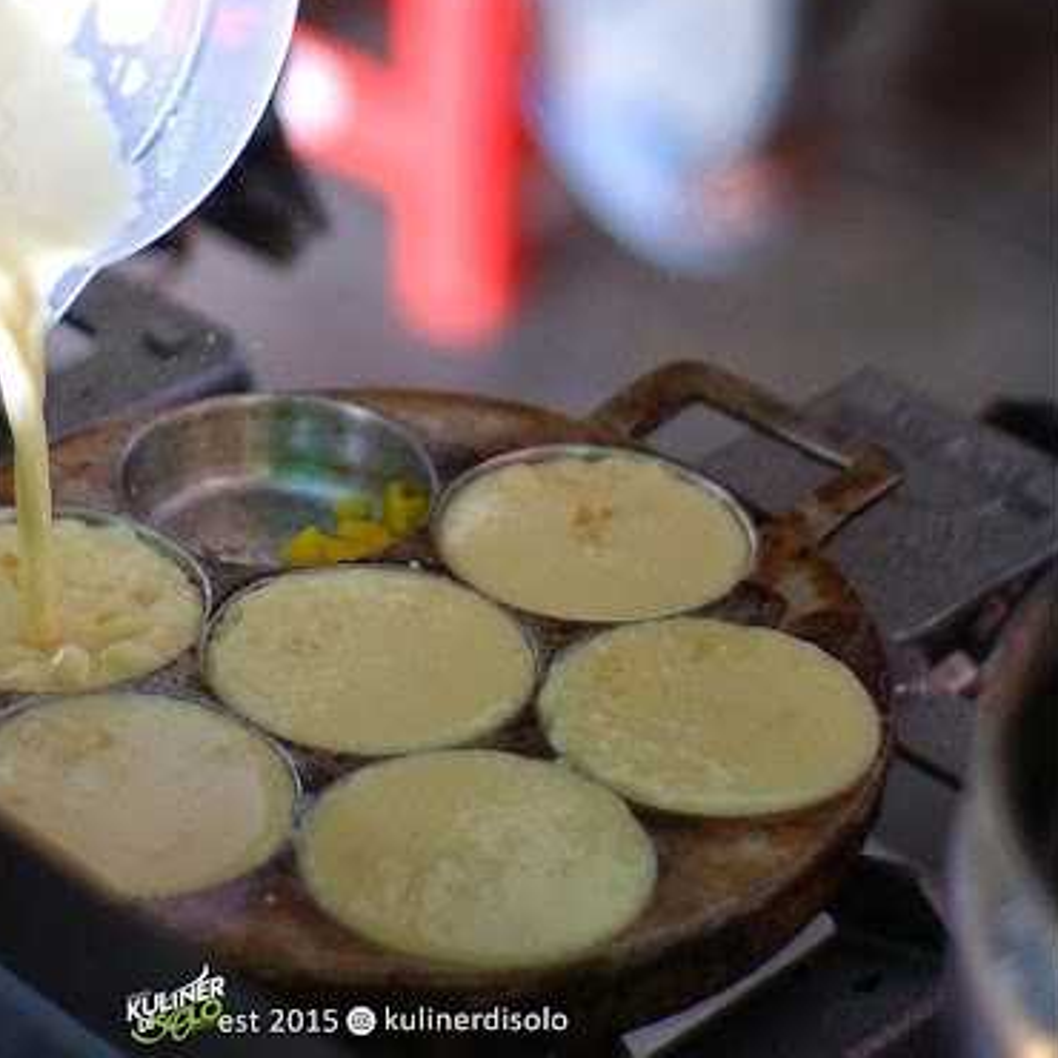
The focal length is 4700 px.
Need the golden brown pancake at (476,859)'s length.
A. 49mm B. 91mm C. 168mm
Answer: B. 91mm
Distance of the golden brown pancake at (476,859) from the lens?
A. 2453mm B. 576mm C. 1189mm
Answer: C. 1189mm
